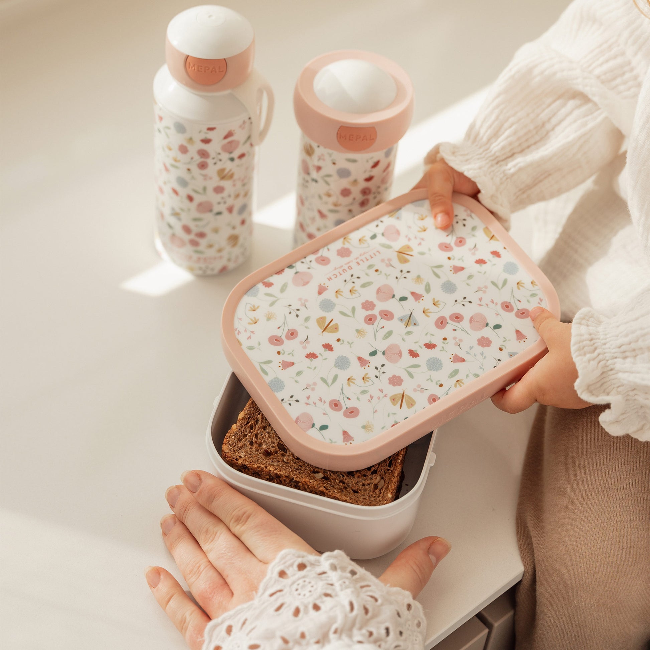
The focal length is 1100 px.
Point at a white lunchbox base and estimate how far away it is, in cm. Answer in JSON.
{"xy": [318, 509], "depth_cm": 61.9}
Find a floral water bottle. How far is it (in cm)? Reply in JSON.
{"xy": [208, 139], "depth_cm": 68.6}
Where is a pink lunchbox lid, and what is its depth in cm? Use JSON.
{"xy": [416, 301], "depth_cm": 67.1}
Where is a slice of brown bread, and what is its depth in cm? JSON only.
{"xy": [300, 474], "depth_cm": 63.8}
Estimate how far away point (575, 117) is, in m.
0.734
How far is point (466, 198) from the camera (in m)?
0.724
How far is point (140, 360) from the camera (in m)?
0.734
